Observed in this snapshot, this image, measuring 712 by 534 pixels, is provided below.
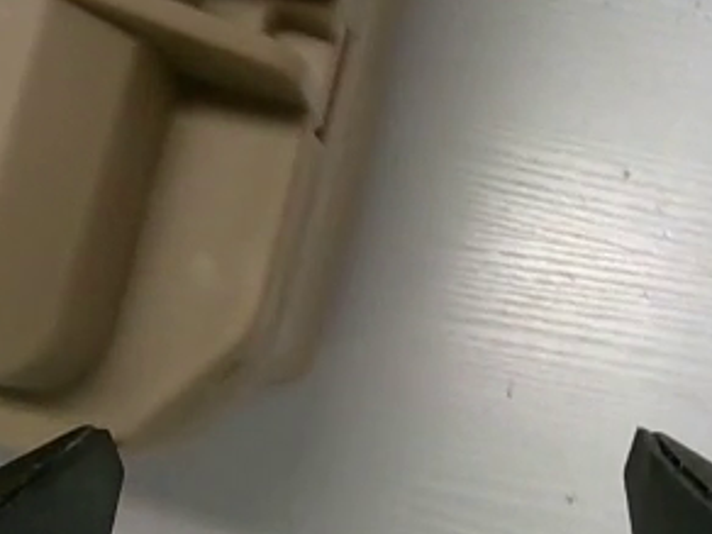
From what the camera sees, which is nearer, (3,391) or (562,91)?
(3,391)

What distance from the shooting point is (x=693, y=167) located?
12.97 inches

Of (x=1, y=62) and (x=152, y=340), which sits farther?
(x=152, y=340)

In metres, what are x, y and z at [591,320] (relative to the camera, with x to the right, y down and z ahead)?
(0.081, 0.019, 0.326)

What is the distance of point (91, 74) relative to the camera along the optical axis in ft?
0.457

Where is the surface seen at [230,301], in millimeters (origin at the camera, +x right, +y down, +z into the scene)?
(-20, 6, 156)

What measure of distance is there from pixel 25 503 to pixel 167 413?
0.135ft

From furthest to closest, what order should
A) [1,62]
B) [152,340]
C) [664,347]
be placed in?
1. [664,347]
2. [152,340]
3. [1,62]

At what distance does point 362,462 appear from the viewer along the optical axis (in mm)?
330

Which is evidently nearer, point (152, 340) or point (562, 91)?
point (152, 340)

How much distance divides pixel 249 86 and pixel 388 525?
208 millimetres

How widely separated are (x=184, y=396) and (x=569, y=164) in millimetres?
215

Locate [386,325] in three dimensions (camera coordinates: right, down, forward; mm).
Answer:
(11, 21, 337)

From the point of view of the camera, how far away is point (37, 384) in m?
0.150

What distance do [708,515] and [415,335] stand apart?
0.227m

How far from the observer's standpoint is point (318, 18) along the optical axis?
0.163 meters

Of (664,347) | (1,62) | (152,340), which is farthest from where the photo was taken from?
(664,347)

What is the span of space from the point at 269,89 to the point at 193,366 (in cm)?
4.6

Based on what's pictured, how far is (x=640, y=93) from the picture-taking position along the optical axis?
33.7 cm

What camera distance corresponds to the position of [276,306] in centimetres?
16.2

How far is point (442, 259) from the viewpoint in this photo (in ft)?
1.108

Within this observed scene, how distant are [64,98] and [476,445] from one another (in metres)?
0.222

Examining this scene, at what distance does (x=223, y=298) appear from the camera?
15.6 centimetres
